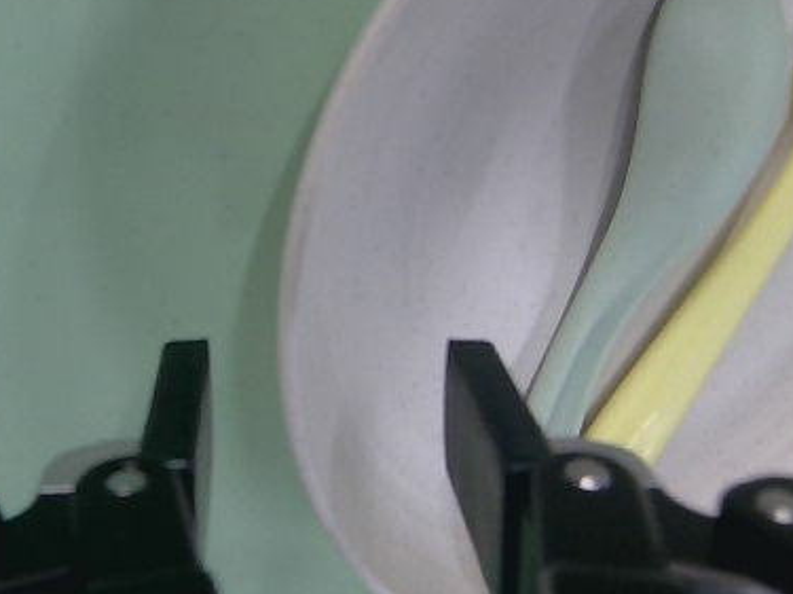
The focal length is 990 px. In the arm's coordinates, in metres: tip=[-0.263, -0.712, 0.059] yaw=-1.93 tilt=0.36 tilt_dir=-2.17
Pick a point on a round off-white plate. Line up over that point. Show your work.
Round off-white plate: pixel (466, 155)
Spot straight below the gripper: (270, 331)
Error right in the picture ~ 0.048 m
Error up in the picture ~ 0.026 m
Picture right, in the arm's axes = (cos(yaw), sin(yaw)) = (cos(-1.93), sin(-1.93)) = (-0.352, -0.936)
Picture up, in the arm's axes = (-sin(yaw), cos(yaw)) = (0.936, -0.352)
Move = error right * picture right + error up * picture up = 0.048 * (-0.352, -0.936) + 0.026 * (0.936, -0.352) = (0.007, -0.054) m
New position = tip + move = (-0.263, -0.712) + (0.007, -0.054) = (-0.256, -0.766) m
Length of the move = sqrt(0.007**2 + (-0.054)**2) = 0.054 m
Already lined up (within 0.02 m)? 0.054 >= 0.02, so no
